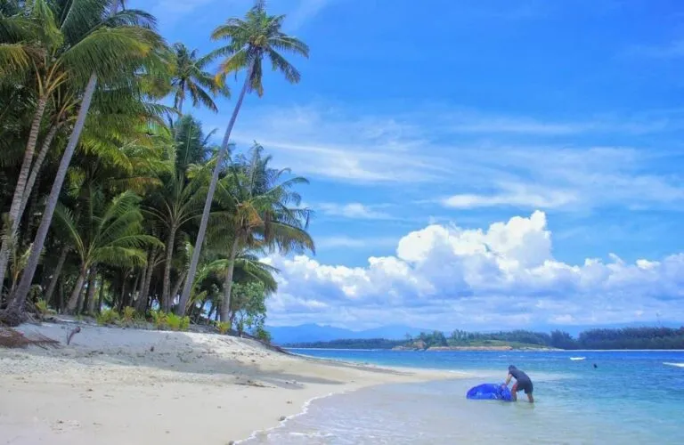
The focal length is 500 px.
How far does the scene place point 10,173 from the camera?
741 inches

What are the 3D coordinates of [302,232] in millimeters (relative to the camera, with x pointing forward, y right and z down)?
(27938, -2207, 570)

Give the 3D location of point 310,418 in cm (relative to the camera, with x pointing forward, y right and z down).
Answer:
(830, -52, 325)

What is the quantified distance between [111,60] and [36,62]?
2124 mm

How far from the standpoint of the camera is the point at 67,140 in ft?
56.9

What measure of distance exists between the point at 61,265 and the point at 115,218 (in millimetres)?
3069

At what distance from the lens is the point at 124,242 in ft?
64.4

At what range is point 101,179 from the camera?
20719mm

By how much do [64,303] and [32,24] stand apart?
2356 centimetres

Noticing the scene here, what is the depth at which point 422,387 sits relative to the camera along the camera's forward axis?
16.2 m

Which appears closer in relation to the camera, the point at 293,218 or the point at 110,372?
the point at 110,372

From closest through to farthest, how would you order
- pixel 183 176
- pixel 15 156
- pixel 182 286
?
1. pixel 15 156
2. pixel 183 176
3. pixel 182 286

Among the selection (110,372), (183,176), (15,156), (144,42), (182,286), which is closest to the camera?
(110,372)

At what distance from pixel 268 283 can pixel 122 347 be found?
84.2 ft

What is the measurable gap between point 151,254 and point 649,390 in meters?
23.0

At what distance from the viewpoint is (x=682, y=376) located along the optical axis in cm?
2828

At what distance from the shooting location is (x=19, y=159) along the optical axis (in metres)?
17.5

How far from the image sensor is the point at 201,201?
2542 cm

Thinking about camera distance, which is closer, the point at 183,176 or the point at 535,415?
the point at 535,415

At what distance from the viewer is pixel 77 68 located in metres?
13.7

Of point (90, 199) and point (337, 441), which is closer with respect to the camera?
point (337, 441)

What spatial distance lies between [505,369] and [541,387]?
15178 mm

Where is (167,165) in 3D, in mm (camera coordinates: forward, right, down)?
(21219, -7363, -2391)
